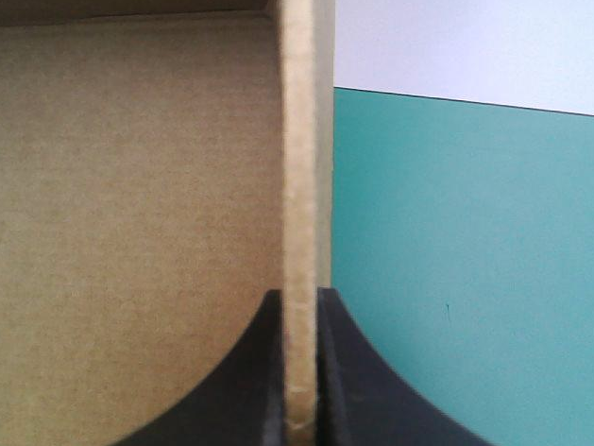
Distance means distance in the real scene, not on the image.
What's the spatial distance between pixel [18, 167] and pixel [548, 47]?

50.3cm

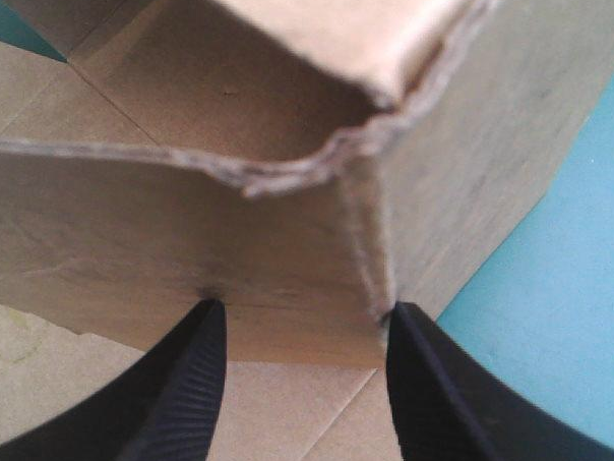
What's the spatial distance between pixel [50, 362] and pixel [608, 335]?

25.6cm

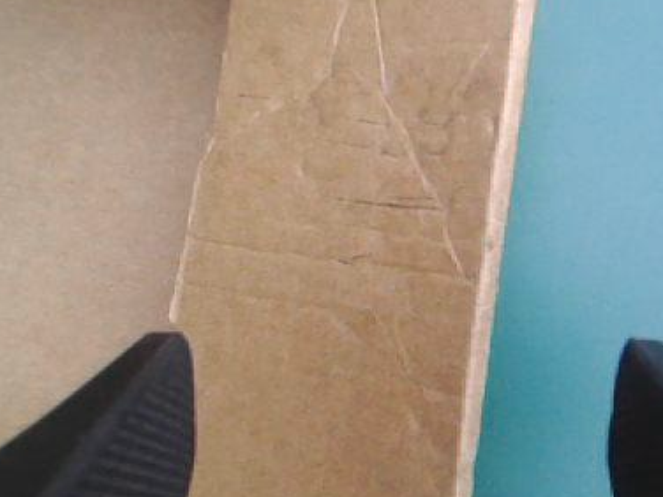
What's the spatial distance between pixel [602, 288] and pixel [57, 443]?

23.5cm

